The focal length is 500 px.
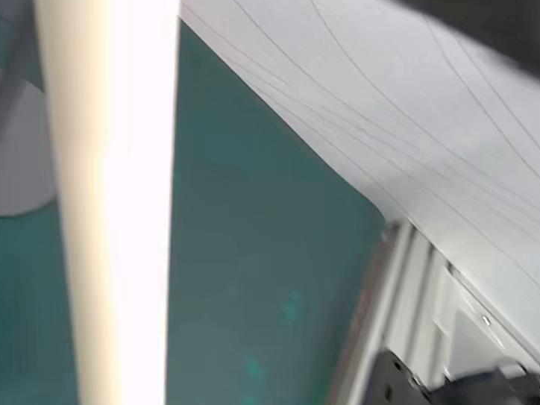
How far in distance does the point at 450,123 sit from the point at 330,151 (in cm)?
13.5

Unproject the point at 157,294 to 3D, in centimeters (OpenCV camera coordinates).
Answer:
(-1.3, 1.0, 5.9)

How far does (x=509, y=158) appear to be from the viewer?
627mm

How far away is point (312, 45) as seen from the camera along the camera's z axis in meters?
0.626

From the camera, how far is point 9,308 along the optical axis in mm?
307

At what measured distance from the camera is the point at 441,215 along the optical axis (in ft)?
2.249

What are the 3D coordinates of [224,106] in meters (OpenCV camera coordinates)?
(-0.054, -0.104, 0.580)

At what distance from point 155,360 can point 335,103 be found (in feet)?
2.011

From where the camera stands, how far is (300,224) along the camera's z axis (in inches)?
22.03

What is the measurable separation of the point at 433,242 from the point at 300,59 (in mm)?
269

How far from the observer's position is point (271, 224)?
1.733 feet

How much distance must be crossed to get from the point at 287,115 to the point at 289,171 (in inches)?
4.48

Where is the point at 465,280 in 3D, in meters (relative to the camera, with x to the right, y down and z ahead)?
(0.222, 0.085, 0.713)

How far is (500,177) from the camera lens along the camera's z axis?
2.097ft

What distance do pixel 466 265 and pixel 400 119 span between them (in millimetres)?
193

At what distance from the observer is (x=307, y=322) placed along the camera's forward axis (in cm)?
49.4

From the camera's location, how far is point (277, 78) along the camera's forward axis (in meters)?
0.662
